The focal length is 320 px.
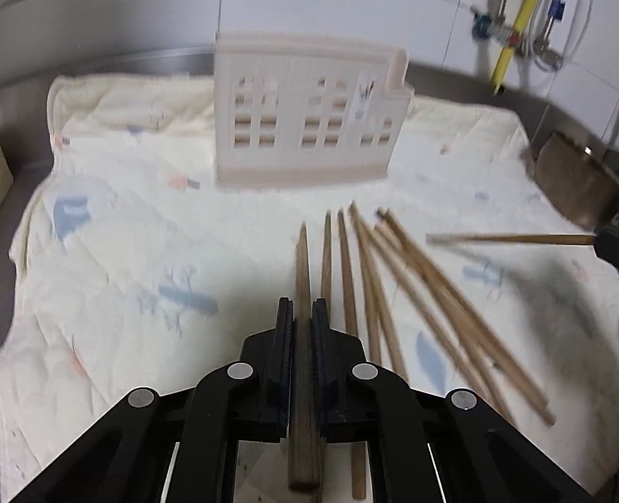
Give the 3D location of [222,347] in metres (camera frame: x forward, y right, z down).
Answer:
(0.196, -0.056, 0.063)

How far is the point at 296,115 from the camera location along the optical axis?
0.853 ft

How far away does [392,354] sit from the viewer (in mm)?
206

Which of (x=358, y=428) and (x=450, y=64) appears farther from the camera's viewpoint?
(x=450, y=64)

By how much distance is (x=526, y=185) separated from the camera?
0.42 meters

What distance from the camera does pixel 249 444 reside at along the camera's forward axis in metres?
0.16

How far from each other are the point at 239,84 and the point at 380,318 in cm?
21.1

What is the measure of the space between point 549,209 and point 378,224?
30.8 cm

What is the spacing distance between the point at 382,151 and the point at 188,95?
0.723ft

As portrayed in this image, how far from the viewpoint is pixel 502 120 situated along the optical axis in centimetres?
46.1

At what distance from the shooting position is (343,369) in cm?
8.0

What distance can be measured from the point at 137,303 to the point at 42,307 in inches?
3.29

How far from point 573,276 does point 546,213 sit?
12.2 centimetres

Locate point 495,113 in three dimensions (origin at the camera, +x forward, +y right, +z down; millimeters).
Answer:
(452, 327, -234)

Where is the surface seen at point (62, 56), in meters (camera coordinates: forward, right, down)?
(0.243, -0.298, -0.227)

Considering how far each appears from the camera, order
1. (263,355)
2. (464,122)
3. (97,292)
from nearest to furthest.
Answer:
(263,355) → (97,292) → (464,122)

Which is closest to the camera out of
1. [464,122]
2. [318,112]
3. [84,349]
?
[84,349]

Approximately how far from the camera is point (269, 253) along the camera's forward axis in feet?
0.84

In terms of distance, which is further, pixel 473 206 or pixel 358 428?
pixel 473 206

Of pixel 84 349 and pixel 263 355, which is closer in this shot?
pixel 263 355

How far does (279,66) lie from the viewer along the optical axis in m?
0.22

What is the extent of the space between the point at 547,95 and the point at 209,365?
0.77 metres

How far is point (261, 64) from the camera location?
0.22 meters
